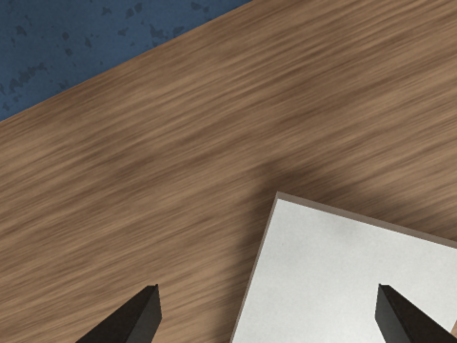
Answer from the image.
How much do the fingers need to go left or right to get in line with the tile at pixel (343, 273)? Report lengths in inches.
Approximately 1.2 inches right.
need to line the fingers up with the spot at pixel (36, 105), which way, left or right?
I'd say left.
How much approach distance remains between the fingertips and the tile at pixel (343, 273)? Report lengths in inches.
I'd say 0.7 inches.
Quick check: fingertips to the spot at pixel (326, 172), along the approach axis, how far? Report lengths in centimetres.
That'd be 3.0 centimetres.
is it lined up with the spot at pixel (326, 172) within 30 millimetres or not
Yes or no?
no
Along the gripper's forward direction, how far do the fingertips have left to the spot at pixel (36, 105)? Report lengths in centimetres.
About 3.1 centimetres along the axis.
